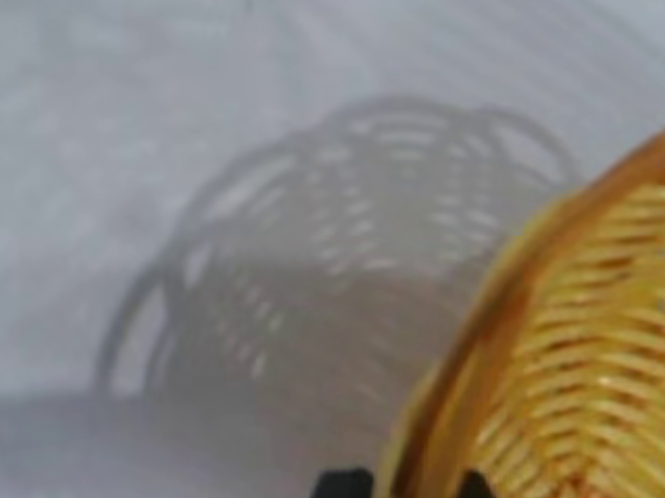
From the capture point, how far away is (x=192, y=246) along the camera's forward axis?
183mm

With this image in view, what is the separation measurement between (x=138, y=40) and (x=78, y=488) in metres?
0.073

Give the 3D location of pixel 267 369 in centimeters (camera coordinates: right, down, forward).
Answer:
(-1.1, 2.1, 18.6)

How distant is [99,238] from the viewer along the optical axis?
6.86 inches

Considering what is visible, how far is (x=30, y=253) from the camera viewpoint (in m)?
0.168

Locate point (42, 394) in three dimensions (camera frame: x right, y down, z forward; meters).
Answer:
(-0.044, 0.022, 0.166)

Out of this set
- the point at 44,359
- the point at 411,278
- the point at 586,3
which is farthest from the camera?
the point at 586,3

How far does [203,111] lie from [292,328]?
40 millimetres

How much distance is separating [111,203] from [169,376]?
1.16 inches

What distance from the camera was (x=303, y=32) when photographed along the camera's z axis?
0.655ft

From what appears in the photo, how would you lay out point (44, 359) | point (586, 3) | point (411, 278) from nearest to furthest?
1. point (44, 359)
2. point (411, 278)
3. point (586, 3)

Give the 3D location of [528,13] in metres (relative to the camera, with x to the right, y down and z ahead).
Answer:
(0.042, -0.050, 0.230)

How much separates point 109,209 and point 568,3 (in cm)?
11.6

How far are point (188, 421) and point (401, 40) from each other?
0.085 m

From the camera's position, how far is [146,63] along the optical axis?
18.3cm

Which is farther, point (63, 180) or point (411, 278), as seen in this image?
point (411, 278)

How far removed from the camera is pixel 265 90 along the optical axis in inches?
7.64

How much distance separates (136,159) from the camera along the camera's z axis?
0.180 m

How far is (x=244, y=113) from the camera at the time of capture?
191mm

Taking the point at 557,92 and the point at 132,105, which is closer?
the point at 132,105

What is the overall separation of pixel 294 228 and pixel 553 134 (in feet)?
0.219

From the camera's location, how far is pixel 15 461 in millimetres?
163
